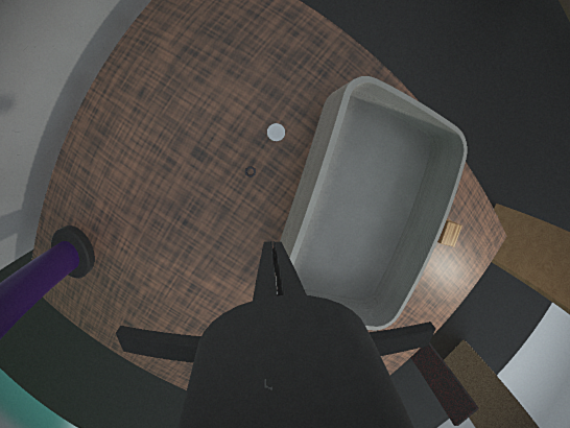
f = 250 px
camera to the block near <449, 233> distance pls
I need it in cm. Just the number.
33.9
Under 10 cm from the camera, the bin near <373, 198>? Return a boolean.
False
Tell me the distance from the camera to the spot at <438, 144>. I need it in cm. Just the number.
31.2
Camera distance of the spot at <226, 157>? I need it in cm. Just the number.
30.7
